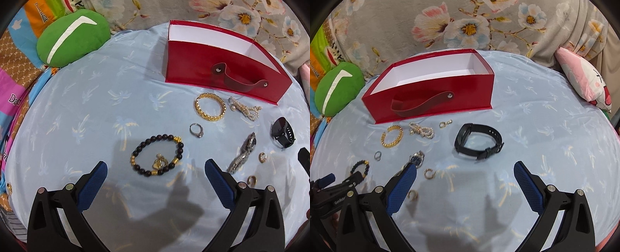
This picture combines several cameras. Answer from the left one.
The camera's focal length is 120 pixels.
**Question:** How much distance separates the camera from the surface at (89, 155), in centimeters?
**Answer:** 15.9 centimeters.

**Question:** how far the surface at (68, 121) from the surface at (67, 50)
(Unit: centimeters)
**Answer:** 37.1 centimeters.

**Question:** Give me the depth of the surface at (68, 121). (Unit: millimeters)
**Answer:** 195 millimeters.

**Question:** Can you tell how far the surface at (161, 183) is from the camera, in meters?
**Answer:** 0.137 meters.

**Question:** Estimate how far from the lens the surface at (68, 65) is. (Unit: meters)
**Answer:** 0.351 meters.

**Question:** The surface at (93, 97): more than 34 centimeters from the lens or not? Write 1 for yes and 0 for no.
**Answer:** 0

